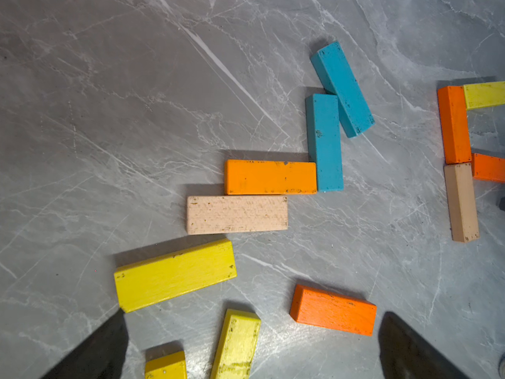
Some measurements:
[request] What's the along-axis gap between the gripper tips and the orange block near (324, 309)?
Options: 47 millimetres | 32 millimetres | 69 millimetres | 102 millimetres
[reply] 102 millimetres
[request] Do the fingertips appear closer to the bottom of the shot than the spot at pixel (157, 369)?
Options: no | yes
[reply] no
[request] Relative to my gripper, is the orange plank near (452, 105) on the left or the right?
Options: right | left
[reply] right
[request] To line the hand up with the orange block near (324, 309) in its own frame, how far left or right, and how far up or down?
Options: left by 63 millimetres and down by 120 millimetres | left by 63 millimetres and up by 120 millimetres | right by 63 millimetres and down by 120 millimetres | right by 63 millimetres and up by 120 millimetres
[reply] right by 63 millimetres and down by 120 millimetres
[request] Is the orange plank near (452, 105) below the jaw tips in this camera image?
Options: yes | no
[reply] no
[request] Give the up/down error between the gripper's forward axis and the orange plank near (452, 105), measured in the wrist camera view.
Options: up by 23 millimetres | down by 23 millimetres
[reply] up by 23 millimetres
